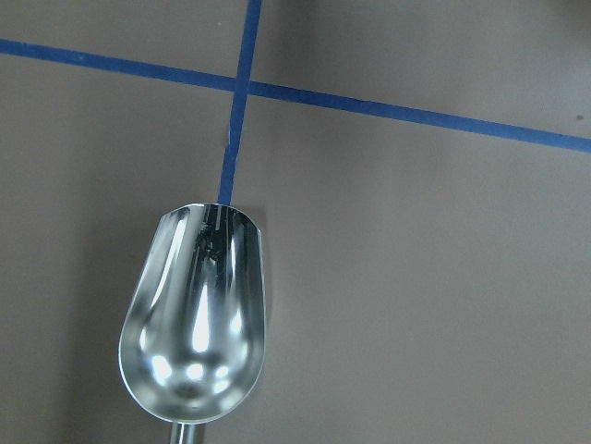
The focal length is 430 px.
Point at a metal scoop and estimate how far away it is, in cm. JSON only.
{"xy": [191, 342], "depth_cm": 29.5}
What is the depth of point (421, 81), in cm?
32.2
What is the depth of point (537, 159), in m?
0.329
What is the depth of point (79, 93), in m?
0.312
